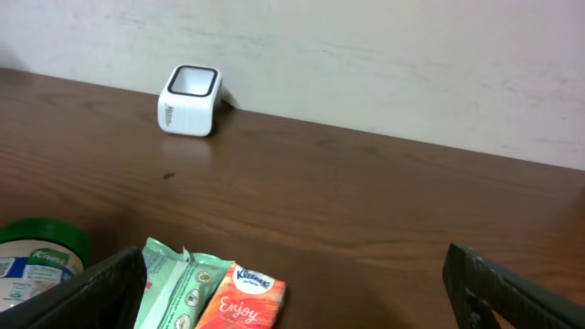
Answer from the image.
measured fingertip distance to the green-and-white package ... 17 centimetres.
